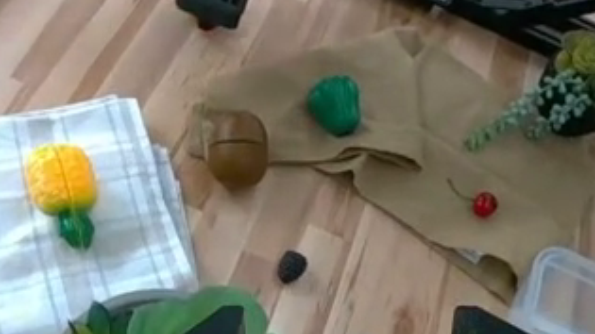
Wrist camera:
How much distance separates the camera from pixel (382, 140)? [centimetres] 58.7cm
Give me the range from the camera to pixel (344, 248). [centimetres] 54.3cm
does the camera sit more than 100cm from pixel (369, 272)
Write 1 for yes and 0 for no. 0
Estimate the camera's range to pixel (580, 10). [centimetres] 70.3cm
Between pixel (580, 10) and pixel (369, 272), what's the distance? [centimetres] 40.7cm
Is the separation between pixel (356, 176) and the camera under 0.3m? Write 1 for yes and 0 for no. 0
